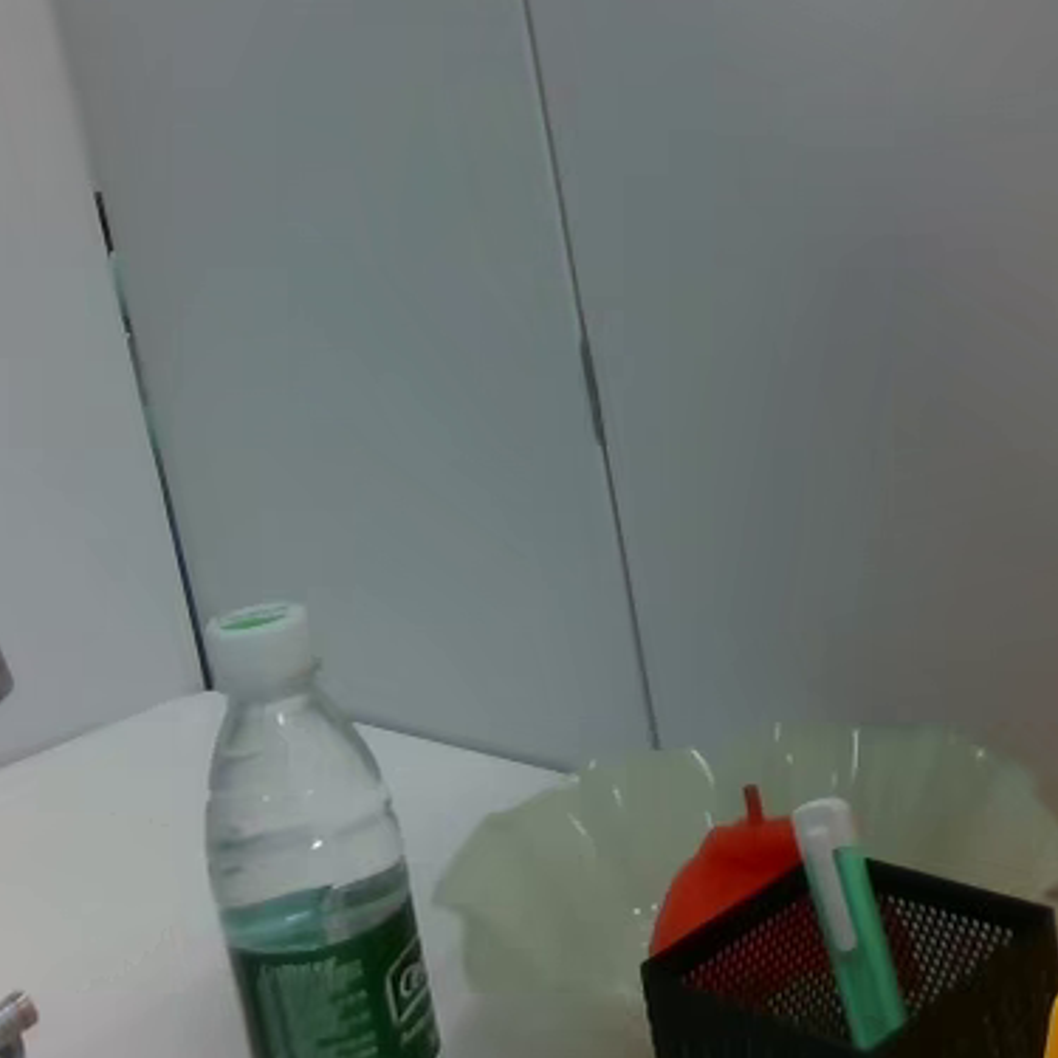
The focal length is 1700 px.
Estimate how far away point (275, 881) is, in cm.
51.5
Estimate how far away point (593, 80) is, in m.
0.698
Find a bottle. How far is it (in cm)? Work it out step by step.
Location: (300, 828)
Endpoints: (208, 869), (400, 832)
Span in the image = √((400 - 208)² + (869 - 832)²) = 196 px
Actual span ≈ 5.9 cm
Depth = focal length · actual span / span in the image = 1700 · 5.9 / 196 = 51.2 cm
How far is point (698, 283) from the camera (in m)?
0.684
